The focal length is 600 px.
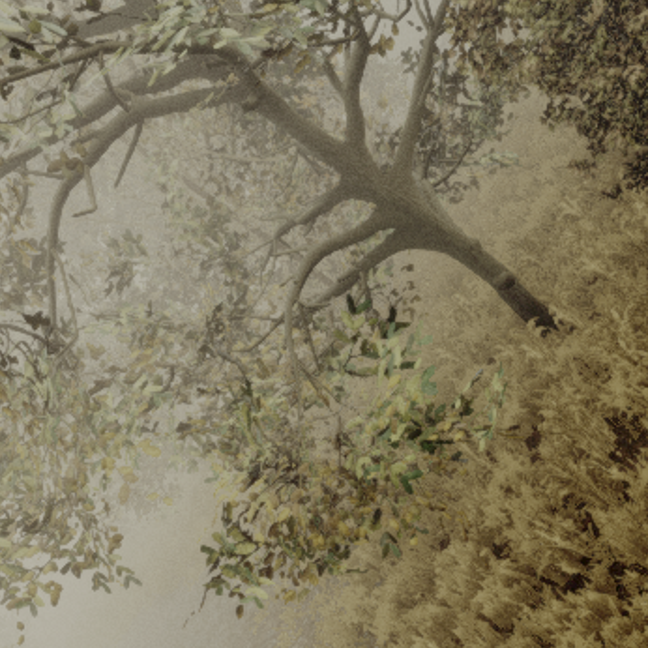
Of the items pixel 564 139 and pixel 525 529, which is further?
pixel 564 139

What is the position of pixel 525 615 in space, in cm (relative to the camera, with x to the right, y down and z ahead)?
(153, 222, 432)

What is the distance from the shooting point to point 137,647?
15.5 metres

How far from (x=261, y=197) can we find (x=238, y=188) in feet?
1.07

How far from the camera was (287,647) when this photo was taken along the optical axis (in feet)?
25.4

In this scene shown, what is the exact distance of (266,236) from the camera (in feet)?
35.2

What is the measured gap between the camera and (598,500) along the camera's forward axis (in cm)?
430

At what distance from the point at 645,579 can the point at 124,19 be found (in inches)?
244

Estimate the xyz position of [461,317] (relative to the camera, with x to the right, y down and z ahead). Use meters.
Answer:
(1.89, -0.05, 8.24)

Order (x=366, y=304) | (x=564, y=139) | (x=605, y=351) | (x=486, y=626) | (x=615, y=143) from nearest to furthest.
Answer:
(x=366, y=304), (x=486, y=626), (x=605, y=351), (x=615, y=143), (x=564, y=139)

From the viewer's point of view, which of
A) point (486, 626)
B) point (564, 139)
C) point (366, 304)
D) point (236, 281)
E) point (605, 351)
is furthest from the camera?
point (564, 139)

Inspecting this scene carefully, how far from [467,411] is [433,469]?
596 millimetres

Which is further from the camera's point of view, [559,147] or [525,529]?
[559,147]

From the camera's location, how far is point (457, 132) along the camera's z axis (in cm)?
914

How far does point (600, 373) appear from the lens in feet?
18.0

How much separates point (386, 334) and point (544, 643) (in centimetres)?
262

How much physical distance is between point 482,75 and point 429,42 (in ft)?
2.74

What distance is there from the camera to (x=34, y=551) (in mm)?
4082

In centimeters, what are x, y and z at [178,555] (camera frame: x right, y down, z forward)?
(-437, 701, 1742)

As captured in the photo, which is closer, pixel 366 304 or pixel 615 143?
pixel 366 304

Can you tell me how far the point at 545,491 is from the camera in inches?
167

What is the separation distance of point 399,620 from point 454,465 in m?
1.96

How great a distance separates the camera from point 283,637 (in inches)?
316
